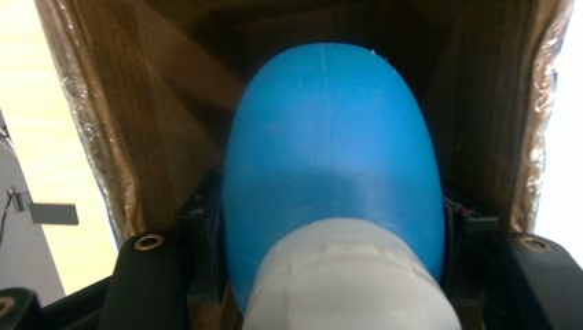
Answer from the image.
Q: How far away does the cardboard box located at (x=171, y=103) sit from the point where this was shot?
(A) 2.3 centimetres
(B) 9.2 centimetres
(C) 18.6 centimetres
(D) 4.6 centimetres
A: B
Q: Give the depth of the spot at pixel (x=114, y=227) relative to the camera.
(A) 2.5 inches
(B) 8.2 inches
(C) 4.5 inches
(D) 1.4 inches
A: A
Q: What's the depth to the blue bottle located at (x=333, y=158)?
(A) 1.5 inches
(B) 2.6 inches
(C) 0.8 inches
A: B
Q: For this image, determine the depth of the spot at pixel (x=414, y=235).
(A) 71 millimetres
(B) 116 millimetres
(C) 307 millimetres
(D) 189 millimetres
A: A
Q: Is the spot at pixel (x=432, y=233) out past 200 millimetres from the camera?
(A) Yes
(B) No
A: B
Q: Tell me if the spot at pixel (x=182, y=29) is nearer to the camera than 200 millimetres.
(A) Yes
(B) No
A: A
